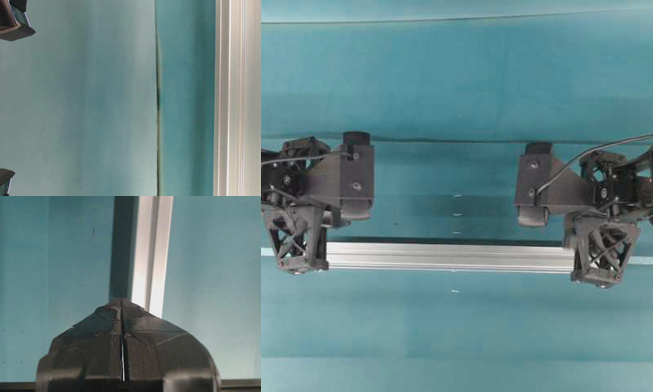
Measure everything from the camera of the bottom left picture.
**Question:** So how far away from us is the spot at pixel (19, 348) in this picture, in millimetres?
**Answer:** 309 mm

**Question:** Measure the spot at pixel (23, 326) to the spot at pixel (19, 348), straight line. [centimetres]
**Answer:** 3 cm

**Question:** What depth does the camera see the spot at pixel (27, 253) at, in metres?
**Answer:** 0.29 m

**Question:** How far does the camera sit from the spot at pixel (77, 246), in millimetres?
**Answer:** 292 mm

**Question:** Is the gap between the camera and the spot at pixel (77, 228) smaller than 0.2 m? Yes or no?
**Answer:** no

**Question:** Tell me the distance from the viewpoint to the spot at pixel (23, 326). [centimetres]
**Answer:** 30 cm

